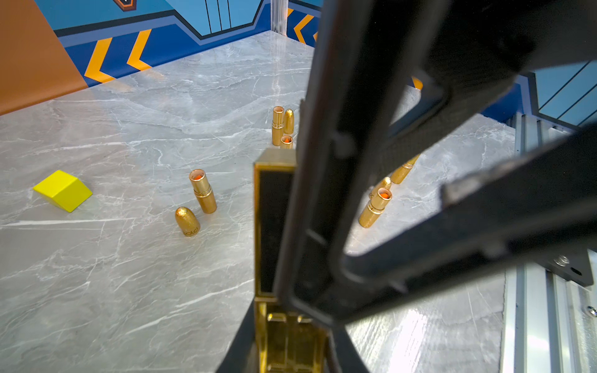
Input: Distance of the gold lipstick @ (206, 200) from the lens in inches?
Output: It's roughly 9.7 inches from the lens.
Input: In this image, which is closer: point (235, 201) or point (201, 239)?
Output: The closer one is point (201, 239).
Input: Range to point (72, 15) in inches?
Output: Depth: 14.8 inches.
